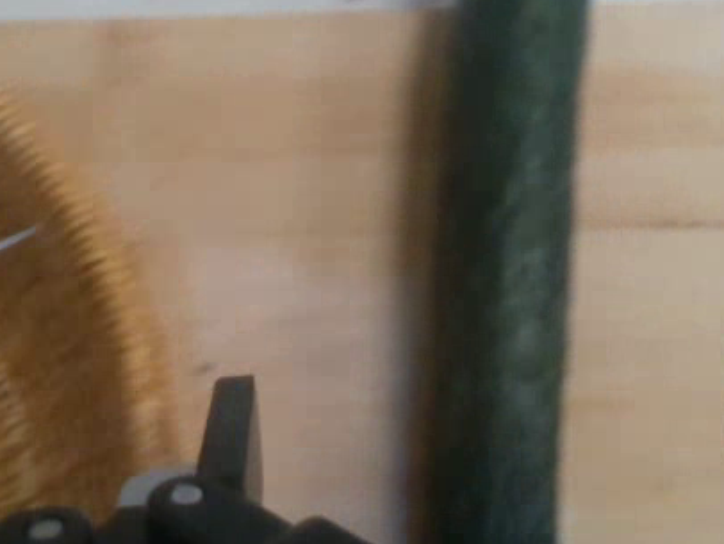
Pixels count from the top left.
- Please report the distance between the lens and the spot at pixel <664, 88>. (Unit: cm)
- 32.7 centimetres
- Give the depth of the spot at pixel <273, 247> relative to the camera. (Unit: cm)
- 31.0 centimetres
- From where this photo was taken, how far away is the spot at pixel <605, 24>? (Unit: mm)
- 332 millimetres
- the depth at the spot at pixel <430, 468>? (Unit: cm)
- 28.6 centimetres
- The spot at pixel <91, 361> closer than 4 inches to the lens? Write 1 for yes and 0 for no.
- 0
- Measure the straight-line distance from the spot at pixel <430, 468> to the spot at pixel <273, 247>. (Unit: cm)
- 7.6 centimetres
